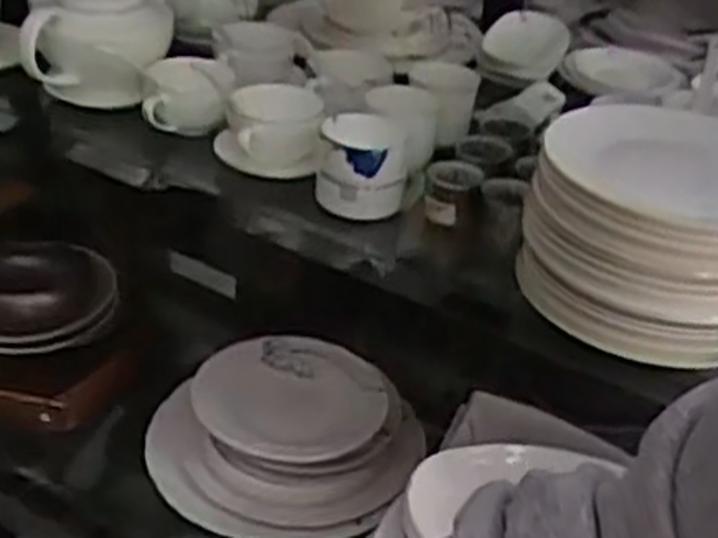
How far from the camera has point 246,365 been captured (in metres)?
1.111

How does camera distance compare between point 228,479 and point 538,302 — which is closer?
point 538,302

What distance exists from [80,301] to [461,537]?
97.7 cm

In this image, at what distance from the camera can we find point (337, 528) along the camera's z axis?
101.8 cm

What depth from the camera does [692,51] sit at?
195.5 centimetres

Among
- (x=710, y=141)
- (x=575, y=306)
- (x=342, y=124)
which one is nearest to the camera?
(x=575, y=306)

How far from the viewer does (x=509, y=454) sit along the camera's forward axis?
0.882 m

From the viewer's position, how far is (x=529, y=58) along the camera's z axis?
3.613ft

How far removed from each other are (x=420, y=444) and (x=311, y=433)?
11.8cm

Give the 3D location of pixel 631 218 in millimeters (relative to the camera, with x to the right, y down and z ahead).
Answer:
(176, -32, 652)

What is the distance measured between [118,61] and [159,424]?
381mm

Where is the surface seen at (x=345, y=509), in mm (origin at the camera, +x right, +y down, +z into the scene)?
(-13, 246, 1046)

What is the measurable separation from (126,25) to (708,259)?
575 millimetres

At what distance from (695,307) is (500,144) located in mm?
279

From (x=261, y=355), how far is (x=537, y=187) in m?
0.493

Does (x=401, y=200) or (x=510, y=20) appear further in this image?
(x=510, y=20)

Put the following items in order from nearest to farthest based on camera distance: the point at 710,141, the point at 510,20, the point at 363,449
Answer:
1. the point at 710,141
2. the point at 363,449
3. the point at 510,20

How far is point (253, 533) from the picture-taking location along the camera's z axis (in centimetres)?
102.8

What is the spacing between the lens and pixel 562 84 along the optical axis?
1089 mm

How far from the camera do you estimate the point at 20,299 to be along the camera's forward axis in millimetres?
1156

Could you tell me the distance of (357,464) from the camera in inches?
40.46

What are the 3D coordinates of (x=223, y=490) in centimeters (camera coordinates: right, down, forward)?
(-13.8, 22.7, 104.8)
